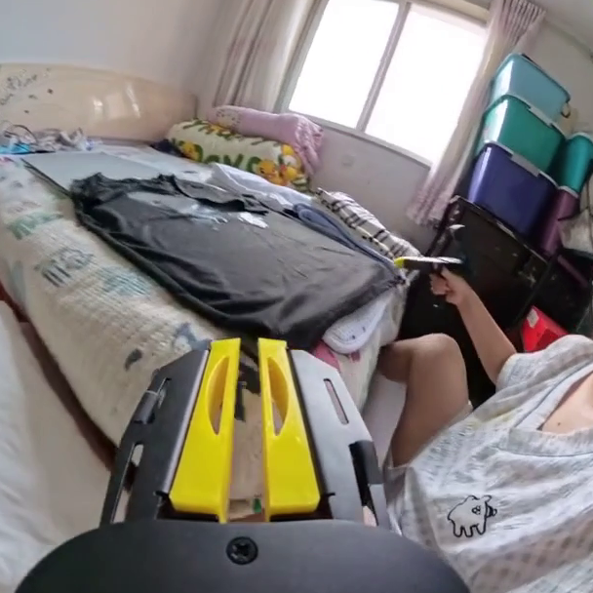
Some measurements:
(1) Is pixel x=258, y=255 nearer the camera than pixel x=266, y=148 is? (yes/no)
Solution: yes
(2) Pixel x=75, y=284 is how far from the camera, in mm?
Solution: 270 mm
(3) how far is pixel x=190, y=99 from pixel x=132, y=229 in real life
In mm, please.
Solution: 3193 mm
(4) Could you work out the distance between pixel x=75, y=284 and pixel x=220, y=238, in mm?
Solution: 264 mm
(5) Let me know the depth of pixel x=334, y=162. In mm, please.
Solution: 2331 mm
(6) Need to know the nearer one: pixel x=190, y=99 or pixel x=220, y=238.
Solution: pixel x=220, y=238
(7) I'd like the distance from the camera to pixel x=132, y=229. In mm, please.
Solution: 396 mm
